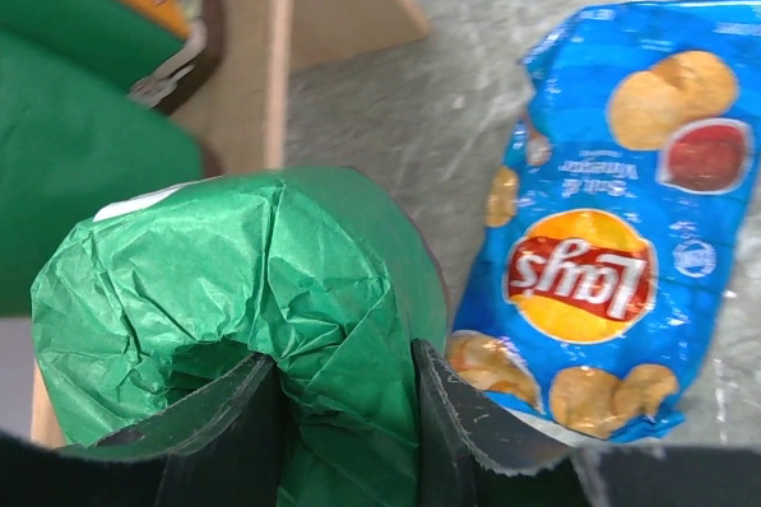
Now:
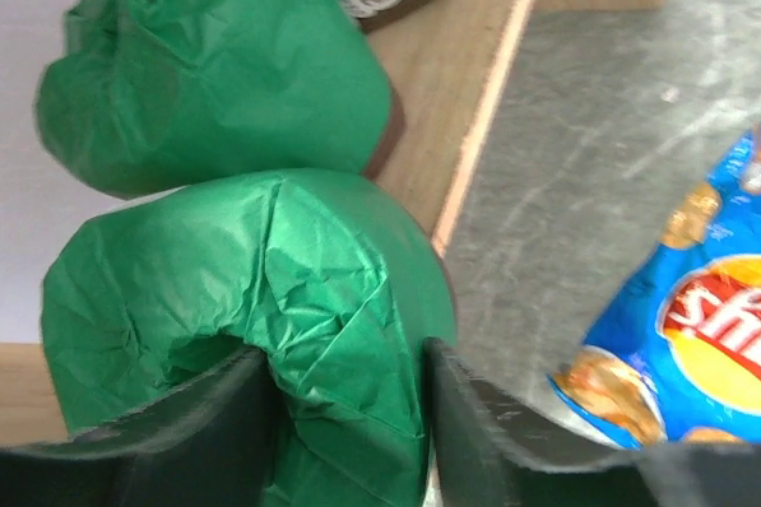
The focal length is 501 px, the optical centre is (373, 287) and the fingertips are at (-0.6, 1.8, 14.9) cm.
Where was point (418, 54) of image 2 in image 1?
[208, 125]
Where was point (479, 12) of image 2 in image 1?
[245, 81]
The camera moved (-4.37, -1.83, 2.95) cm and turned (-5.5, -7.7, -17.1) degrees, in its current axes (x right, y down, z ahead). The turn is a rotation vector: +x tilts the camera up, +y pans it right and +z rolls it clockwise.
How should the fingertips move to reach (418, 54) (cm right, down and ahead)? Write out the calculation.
Match in image 1: (208, 125)
Lens distortion: small
Without the rotation = (208, 125) rotated by (5.5, 7.7, 17.1) degrees = (336, 43)
Disparity in x = 336 - 418 = -82 px
Pixels from centre = 336 - 373 = -37 px
Depth = (focal length × move right - pixels from centre × move ahead) / disparity = (501 × (-4.37) - (-37) × 2.95) / (-82) = (-2189.37 - (-109.15)) / (-82) = -2080.22 / (-82) = 25.4 cm
Right of the camera = (x - centre x) × depth / focal length = (418 - 373) × 25.4 / 501 = 2.3 cm
Down from the camera = (y - centre y) × depth / focal length = (54 - 287) × 25.4 / 501 = -11.8 cm
From the fingertips = (right, down, depth) - fingertips = (2.3, -11.8, 25.4) - (-0.6, 1.8, 14.9) = (2.9, -13.6, 10.5) cm
Between the fingers? no
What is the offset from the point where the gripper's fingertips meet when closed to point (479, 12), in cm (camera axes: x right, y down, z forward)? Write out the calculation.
Match in image 1: (245, 81)
Lens distortion: small
Without the rotation = (245, 81) rotated by (5.5, 7.7, 17.1) degrees = (384, 7)
Disparity in x = 384 - 479 = -95 px
Pixels from centre = 384 - 373 = 11 px
Depth = (focal length × move right - pixels from centre × move ahead) / disparity = (501 × (-4.37) - 11 × 2.95) / (-95) = (-2189.37 - 32.45) / (-95) = -2221.82 / (-95) = 23.4 cm
Right of the camera ≈ 5.0 cm
Down from the camera ≈ -13.0 cm
From the fingertips = (right, down, depth) - fingertips = (5.0, -13.0, 23.4) - (-0.6, 1.8, 14.9) = (5.6, -14.8, 8.5) cm
Between the fingers? no
